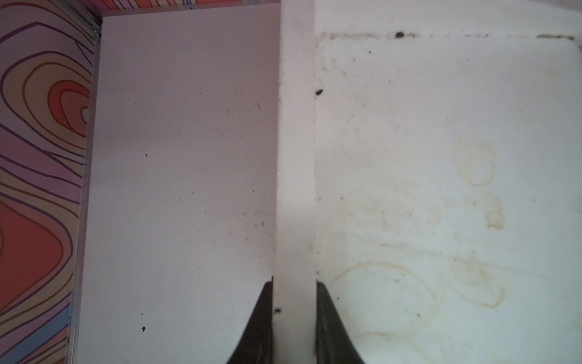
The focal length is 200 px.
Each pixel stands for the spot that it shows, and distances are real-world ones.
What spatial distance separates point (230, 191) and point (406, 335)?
0.30 m

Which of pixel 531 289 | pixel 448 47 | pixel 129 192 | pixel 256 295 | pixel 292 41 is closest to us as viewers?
pixel 292 41

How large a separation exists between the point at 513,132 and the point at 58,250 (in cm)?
62.0

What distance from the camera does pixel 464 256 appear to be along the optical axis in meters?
0.11

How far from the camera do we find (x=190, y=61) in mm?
395

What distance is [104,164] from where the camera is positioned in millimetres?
367

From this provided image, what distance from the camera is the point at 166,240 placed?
1.113 ft

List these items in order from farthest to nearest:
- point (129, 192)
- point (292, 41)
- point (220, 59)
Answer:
point (220, 59) > point (129, 192) > point (292, 41)

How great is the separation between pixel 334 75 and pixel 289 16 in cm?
4.8

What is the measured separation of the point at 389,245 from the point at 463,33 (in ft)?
0.44

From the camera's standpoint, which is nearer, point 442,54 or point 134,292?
point 442,54

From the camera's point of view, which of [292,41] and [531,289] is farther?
[531,289]

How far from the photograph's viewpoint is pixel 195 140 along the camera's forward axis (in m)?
0.37

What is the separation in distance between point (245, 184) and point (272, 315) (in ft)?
0.95

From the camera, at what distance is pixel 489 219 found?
11.6cm

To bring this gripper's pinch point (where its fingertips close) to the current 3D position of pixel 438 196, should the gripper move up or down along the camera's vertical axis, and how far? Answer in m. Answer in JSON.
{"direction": "up", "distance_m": 0.042}

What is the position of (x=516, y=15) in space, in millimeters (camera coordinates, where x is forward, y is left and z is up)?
(123, -137, 94)

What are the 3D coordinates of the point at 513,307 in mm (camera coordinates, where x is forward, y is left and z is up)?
(109, -119, -64)

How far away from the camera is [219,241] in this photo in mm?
337

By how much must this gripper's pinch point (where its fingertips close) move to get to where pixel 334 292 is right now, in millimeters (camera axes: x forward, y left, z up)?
(22, -24, -10)

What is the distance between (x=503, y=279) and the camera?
111mm

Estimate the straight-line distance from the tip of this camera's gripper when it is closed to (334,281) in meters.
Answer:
0.03

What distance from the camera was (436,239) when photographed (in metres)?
0.12

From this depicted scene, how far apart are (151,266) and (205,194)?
0.14 m

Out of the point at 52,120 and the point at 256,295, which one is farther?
the point at 52,120

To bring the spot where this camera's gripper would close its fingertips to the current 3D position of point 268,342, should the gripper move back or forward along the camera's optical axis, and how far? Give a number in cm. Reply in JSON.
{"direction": "back", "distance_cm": 2.7}

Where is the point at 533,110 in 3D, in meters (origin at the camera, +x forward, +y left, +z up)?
(0.123, -0.147, 0.039)
